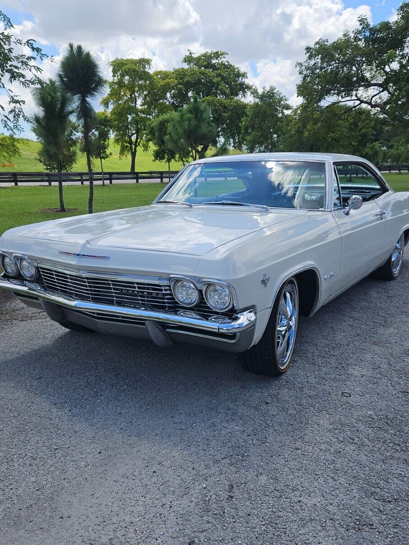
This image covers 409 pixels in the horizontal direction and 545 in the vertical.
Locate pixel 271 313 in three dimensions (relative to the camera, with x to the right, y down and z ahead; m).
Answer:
(0.43, 0.26, 3.00)

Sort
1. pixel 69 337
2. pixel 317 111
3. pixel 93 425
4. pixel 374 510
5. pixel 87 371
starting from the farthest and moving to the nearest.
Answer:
pixel 317 111 > pixel 69 337 > pixel 87 371 > pixel 93 425 > pixel 374 510

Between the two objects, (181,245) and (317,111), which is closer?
(181,245)

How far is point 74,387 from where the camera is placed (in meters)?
3.25

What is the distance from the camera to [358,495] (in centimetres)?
216

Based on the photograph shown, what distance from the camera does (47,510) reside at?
211 cm

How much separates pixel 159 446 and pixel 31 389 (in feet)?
3.91

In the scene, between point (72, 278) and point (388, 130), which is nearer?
point (72, 278)

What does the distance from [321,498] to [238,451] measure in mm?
512

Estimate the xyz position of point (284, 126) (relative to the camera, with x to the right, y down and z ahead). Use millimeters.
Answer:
(5608, -10194, 33230)

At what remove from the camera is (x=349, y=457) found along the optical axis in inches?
96.1

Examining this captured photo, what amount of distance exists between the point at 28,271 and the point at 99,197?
19.4 metres

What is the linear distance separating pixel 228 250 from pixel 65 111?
15.1m

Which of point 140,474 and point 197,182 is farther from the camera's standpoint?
point 197,182

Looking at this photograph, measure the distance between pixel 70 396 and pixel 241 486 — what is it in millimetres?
1401

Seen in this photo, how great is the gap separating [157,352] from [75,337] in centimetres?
90

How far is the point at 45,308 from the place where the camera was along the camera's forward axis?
11.3ft

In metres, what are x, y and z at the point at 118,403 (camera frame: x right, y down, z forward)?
(-0.55, 0.84, 3.01)

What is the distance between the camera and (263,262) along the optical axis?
2844mm

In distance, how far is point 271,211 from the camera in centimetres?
381

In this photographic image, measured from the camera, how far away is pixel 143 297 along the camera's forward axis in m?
2.89

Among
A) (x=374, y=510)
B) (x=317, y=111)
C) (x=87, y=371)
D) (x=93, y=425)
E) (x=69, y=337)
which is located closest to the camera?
(x=374, y=510)

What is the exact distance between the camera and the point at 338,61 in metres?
17.8
